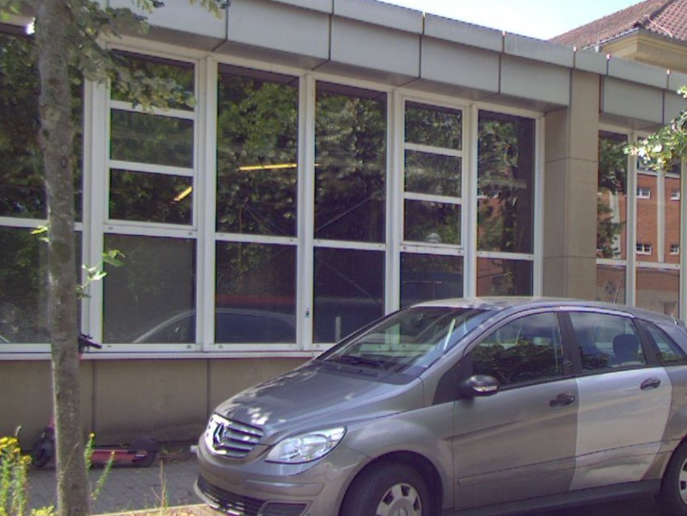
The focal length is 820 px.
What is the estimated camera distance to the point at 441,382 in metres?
5.16

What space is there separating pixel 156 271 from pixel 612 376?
4919 mm

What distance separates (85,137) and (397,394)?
485cm

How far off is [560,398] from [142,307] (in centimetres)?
481

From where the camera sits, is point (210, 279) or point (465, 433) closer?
point (465, 433)

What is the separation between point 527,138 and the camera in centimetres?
1135

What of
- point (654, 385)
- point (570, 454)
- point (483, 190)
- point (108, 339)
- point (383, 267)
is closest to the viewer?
point (570, 454)

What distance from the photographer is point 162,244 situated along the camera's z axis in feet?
28.9

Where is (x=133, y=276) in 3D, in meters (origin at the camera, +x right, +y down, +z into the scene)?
(-2.17, 0.19, 8.66)

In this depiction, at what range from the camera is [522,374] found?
593 centimetres

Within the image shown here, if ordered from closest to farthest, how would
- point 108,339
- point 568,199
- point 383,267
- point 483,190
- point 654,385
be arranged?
point 654,385, point 108,339, point 383,267, point 568,199, point 483,190

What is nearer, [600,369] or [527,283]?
[600,369]

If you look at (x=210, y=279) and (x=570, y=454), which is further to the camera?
(x=210, y=279)

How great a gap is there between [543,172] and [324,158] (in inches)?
124

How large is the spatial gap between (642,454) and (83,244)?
5535 mm

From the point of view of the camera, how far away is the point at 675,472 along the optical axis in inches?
241

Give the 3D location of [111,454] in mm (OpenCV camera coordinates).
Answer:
(-2158, 1765, 7684)

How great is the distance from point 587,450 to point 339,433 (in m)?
1.96

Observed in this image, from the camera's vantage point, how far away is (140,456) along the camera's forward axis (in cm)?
778

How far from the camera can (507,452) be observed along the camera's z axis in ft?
17.1

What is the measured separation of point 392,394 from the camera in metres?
4.98

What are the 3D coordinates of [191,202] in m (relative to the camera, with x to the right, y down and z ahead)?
(-1.60, -0.55, 8.87)

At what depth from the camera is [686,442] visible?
6.17 m
